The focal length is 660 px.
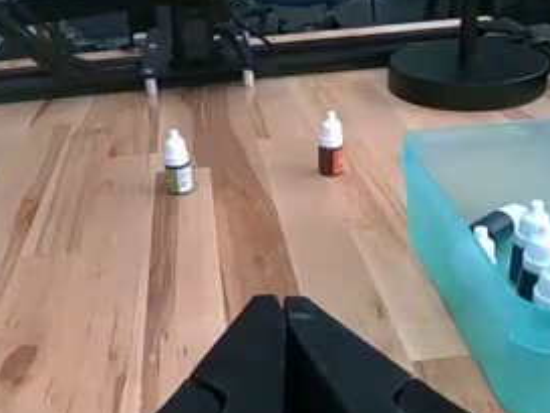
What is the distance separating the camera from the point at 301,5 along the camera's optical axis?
10.460 feet

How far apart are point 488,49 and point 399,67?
0.344 feet

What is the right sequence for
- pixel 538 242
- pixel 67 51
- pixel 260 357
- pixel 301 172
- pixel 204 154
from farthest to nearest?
pixel 67 51 → pixel 204 154 → pixel 301 172 → pixel 538 242 → pixel 260 357

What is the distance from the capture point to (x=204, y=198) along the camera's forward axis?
0.488 metres

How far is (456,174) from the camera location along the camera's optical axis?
42.2 cm

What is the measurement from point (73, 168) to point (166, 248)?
0.169 metres

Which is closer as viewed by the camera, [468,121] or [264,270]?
[264,270]

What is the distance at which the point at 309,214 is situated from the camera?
461mm

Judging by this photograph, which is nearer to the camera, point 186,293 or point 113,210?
point 186,293

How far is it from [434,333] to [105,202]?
266 mm

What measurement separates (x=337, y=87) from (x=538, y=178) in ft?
1.011

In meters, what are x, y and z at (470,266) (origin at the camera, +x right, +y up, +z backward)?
(0.090, -0.028, -0.313)

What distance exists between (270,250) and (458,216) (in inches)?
5.31

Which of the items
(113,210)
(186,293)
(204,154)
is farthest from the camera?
(204,154)

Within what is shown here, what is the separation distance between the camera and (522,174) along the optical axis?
0.428 m

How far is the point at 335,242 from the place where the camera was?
0.424 meters

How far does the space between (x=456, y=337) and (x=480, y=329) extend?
1.25 inches

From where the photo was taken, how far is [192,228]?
0.451 m

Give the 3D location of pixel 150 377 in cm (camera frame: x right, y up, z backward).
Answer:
(-6.2, -8.5, -32.0)

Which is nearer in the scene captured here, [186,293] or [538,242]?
[538,242]

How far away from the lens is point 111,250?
0.428 m

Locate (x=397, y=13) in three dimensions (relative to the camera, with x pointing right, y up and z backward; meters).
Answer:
(0.723, 1.154, -3.991)

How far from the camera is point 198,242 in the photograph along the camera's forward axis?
1.415 ft
